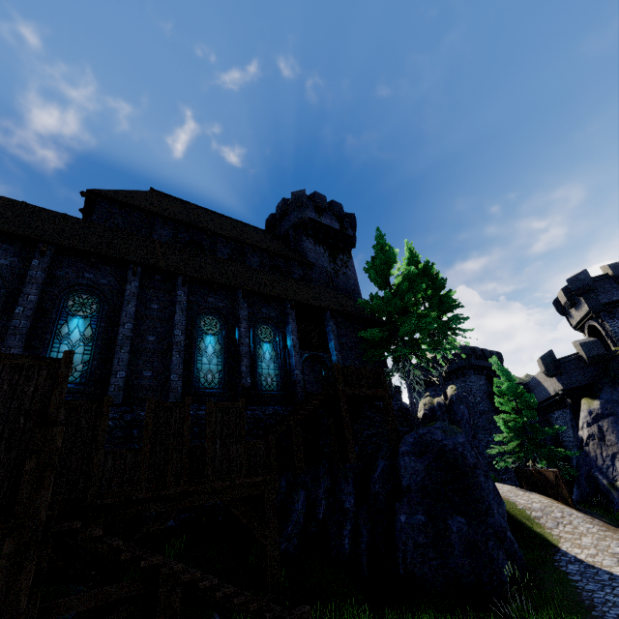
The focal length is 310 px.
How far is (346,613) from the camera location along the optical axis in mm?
9508

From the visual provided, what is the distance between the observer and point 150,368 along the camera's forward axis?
12266 mm

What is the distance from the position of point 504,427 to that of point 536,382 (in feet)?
40.0

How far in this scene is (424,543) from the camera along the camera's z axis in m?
12.2

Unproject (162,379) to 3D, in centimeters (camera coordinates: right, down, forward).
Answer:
(-589, 280, 1235)

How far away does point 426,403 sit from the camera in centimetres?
2016

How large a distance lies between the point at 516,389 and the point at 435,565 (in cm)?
1930

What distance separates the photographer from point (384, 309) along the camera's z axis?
59.9ft

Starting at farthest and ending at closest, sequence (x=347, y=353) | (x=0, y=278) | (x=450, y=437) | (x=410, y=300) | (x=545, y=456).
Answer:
(x=545, y=456) > (x=347, y=353) > (x=410, y=300) > (x=450, y=437) > (x=0, y=278)

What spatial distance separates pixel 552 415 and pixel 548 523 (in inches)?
819

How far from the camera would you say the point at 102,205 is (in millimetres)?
17344

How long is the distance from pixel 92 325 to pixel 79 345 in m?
0.89

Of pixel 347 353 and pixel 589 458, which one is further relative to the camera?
pixel 589 458

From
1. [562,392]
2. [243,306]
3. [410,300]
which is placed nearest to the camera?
[243,306]

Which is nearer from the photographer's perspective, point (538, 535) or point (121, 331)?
point (121, 331)

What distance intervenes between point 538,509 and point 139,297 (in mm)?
24822

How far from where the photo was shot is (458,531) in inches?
473

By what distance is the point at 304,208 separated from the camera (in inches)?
1107

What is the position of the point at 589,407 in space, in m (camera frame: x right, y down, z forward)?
(21.63, 7.58, 23.91)

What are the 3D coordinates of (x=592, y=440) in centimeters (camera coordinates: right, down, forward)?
(2078, 963, 2273)

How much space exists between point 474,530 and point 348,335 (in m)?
11.4

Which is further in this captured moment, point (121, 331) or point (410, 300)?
point (410, 300)

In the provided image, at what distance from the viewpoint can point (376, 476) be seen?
44.9ft
